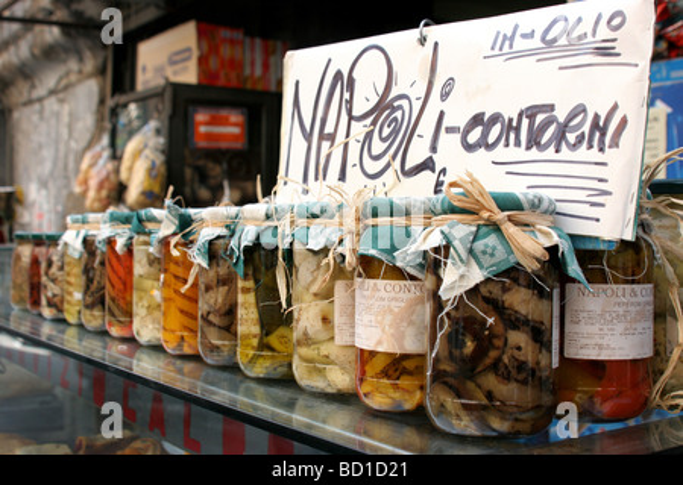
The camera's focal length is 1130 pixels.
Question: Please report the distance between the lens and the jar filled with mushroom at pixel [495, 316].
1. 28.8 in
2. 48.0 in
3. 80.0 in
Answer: 1

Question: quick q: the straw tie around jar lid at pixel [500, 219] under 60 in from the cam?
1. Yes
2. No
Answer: 1

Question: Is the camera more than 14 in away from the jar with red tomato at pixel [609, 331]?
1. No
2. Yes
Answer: 2

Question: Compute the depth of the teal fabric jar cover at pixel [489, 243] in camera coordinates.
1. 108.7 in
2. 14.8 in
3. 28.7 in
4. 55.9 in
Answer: 3

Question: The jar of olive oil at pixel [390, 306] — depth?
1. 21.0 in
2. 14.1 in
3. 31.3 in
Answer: 3

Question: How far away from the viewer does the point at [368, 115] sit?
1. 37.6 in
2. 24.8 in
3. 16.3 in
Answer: 1

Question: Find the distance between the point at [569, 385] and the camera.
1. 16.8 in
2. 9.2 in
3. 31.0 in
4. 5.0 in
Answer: 3

